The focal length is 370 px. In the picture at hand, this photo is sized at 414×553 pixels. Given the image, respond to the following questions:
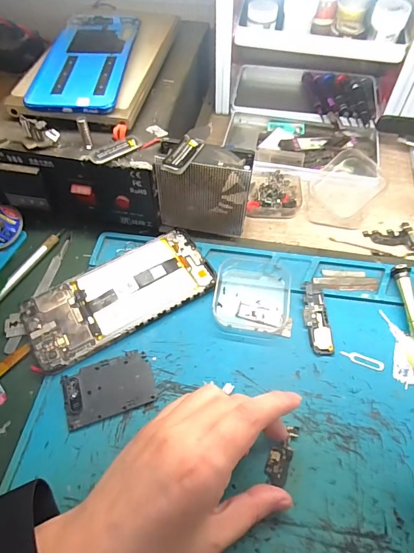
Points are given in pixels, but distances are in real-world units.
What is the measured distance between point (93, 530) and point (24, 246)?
0.260 metres

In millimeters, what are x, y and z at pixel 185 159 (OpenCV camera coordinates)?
(-17, -93, 294)

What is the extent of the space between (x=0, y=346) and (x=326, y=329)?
0.268m

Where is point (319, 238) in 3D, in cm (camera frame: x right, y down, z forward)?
(11.2, -3.8, 37.1)

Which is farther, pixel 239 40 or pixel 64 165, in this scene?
pixel 239 40

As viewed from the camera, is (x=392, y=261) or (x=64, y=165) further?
(x=392, y=261)

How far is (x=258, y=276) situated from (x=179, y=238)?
82mm

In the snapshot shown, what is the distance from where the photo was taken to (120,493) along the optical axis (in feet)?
0.674

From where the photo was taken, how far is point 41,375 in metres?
0.290

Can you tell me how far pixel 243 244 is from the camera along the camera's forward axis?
14.47 inches

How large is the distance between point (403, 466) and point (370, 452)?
22 mm

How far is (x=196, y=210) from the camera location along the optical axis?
0.348 m

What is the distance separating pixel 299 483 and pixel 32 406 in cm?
19.9

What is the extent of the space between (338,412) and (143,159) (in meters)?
0.248

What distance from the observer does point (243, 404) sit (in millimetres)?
221

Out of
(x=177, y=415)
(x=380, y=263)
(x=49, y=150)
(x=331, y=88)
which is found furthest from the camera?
(x=331, y=88)

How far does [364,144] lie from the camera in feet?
1.441

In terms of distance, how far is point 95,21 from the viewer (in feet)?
1.268

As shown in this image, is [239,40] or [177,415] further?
[239,40]

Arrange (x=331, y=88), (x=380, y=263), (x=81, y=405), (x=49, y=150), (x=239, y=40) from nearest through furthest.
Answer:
(x=81, y=405) < (x=49, y=150) < (x=380, y=263) < (x=239, y=40) < (x=331, y=88)

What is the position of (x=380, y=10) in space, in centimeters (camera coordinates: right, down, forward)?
(17.4, -26.6, 37.3)

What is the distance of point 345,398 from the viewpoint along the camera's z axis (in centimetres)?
28.0

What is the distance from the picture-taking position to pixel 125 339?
1.003 ft
